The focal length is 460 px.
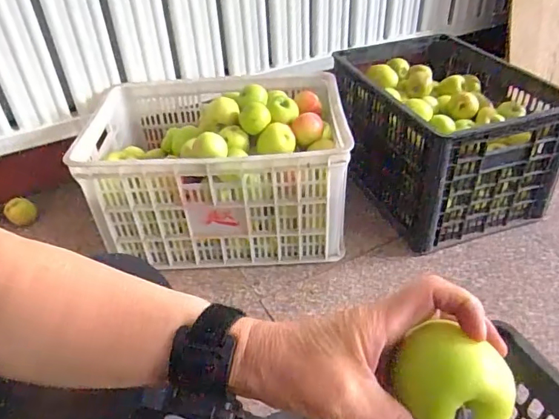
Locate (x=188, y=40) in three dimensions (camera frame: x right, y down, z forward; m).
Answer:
(-0.301, -0.556, 1.526)

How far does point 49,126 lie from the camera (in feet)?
3.749

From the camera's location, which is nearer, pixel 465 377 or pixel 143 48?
pixel 465 377

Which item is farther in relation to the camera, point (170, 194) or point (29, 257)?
point (170, 194)

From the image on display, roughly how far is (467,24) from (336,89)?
37.64 inches

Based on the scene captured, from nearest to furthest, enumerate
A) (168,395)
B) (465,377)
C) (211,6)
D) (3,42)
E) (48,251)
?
(465,377), (168,395), (48,251), (3,42), (211,6)

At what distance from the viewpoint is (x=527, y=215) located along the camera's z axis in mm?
1099

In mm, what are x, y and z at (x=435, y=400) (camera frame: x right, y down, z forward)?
(82, 100, 241)

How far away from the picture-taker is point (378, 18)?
6.941ft

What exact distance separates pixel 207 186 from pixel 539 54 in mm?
1461

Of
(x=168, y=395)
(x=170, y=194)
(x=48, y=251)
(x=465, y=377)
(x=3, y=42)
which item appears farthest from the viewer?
(x=3, y=42)

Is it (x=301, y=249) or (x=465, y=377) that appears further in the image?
(x=301, y=249)

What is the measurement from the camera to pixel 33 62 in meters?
1.103

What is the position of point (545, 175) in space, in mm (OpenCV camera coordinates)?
(590, -75, 1034)

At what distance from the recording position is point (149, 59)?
53.06 inches

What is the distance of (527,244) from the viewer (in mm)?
1048

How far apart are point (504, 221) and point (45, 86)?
1148mm

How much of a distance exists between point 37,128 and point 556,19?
171.4cm

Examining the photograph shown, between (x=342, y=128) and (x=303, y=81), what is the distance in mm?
294

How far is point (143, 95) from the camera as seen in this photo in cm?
117.2

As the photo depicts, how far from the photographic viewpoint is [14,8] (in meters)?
1.023

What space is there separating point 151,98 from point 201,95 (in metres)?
0.127

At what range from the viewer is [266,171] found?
0.875 meters
